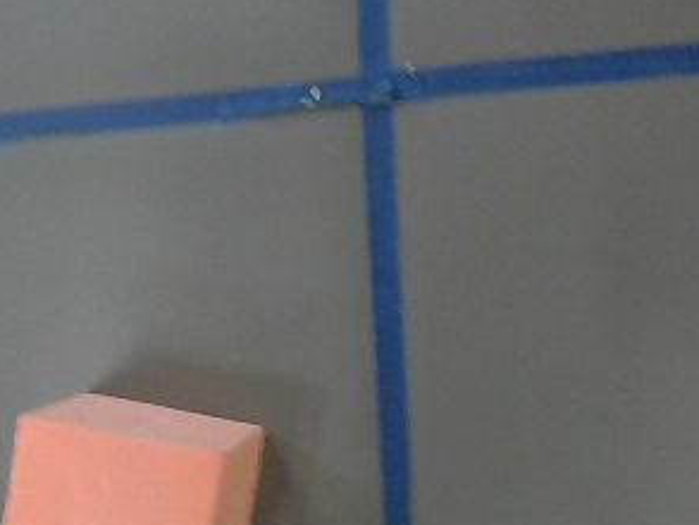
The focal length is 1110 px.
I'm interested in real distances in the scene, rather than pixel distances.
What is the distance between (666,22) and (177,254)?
169 millimetres

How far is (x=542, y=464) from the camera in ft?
1.152

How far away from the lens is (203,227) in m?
0.363

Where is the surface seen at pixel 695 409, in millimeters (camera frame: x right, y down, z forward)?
(109, 46, 347)

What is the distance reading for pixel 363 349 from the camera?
357 millimetres

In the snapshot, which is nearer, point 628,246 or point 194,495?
point 194,495

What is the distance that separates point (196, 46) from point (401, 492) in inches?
6.22

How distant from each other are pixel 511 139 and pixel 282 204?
0.075 metres

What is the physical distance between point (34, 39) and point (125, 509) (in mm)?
160

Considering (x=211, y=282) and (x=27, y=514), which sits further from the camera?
(x=211, y=282)

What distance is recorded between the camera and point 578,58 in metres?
0.351

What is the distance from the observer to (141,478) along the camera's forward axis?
0.991 feet

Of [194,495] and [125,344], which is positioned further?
[125,344]

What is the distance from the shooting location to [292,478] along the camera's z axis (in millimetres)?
359

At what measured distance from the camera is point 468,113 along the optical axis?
0.354 meters

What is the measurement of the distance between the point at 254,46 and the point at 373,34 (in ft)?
0.125

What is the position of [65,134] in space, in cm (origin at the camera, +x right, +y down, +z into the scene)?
(-9.3, -4.1, 36.7)

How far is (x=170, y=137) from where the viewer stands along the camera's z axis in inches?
14.32

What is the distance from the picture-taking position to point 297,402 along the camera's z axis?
0.359 meters

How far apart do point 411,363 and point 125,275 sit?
0.098 metres

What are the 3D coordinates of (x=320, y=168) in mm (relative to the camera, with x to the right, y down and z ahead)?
(-9, -30, 359)
